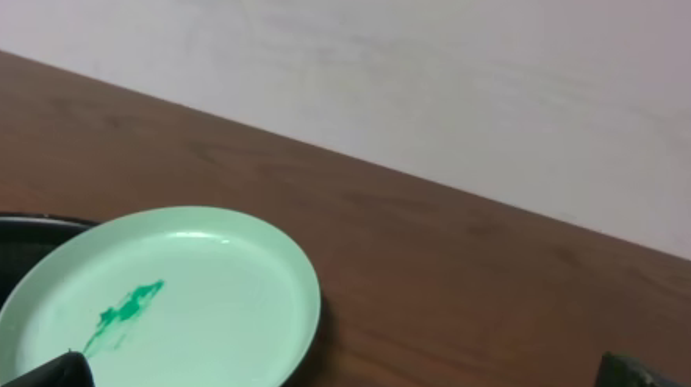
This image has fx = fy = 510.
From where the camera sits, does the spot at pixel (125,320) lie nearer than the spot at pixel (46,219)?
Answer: yes
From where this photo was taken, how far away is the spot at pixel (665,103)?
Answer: 50.2 centimeters
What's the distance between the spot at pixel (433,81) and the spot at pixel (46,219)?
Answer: 40.0 centimeters
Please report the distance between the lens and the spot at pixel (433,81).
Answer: 56.4 centimeters
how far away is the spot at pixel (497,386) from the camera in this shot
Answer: 33.6 centimeters
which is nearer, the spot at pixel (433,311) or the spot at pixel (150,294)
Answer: the spot at pixel (150,294)
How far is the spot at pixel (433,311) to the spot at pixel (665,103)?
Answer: 32.0 centimeters
